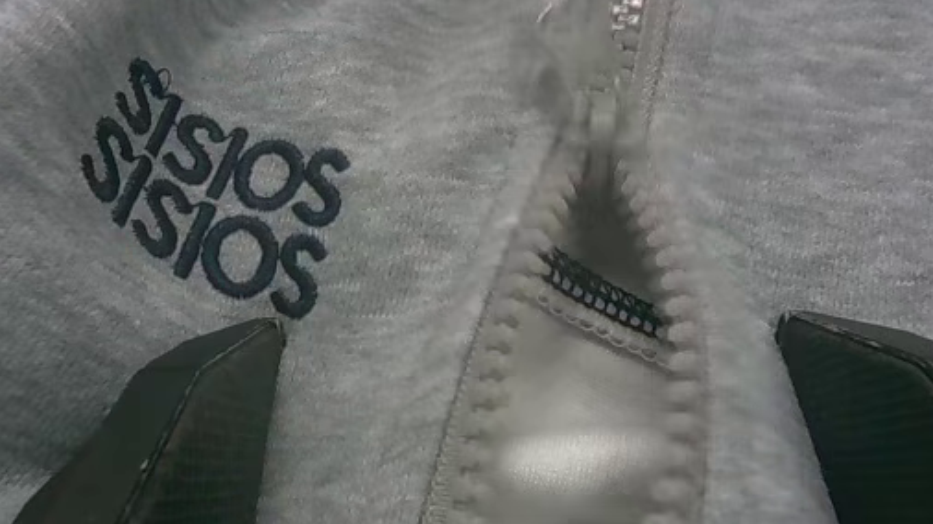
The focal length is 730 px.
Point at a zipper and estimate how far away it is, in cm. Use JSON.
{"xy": [602, 122], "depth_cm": 10.8}
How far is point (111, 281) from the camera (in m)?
0.094
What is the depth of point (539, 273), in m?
0.098
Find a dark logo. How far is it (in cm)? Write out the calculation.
Location: (220, 205)
Edges: (90, 135), (326, 245)
Apparent span = √((326 - 90)² + (245 - 135)²) = 260 px
Physical span ≈ 3.5 cm
Distance from the camera = focal length × physical span / apparent span = 730 × 3.5 / 260 = 9.8 cm
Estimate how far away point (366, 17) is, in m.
0.122
